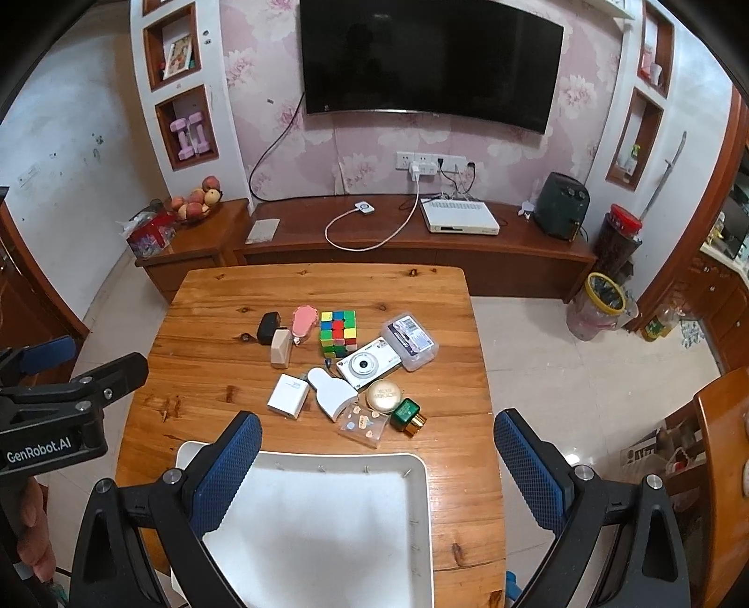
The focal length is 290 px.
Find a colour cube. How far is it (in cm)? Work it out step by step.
Pixel: (339, 323)
Edges: (336, 311), (340, 358)
Span in pixels = √((340 − 336)² + (358 − 311)²) = 47 px
True span ≈ 7.2 cm
Distance = focal length × true span ÷ span in pixels = 290 × 7.2 ÷ 47 = 44.4 cm
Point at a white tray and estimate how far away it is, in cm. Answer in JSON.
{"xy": [310, 531], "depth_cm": 30.1}
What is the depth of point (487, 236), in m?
1.124
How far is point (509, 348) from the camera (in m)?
1.225
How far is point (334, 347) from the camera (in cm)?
43.1
